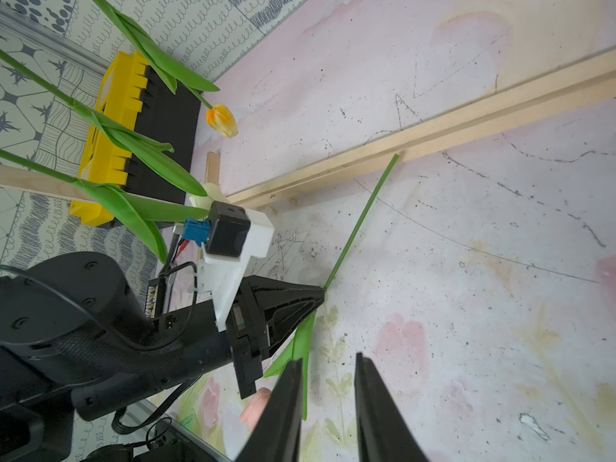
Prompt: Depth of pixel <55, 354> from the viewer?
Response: 15.7 cm.

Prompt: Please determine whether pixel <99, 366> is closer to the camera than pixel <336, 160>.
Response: Yes.

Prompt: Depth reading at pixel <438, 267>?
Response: 23.9 cm.

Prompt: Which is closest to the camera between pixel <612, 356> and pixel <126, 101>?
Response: Pixel <612, 356>.

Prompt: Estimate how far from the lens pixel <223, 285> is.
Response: 21.5 cm.

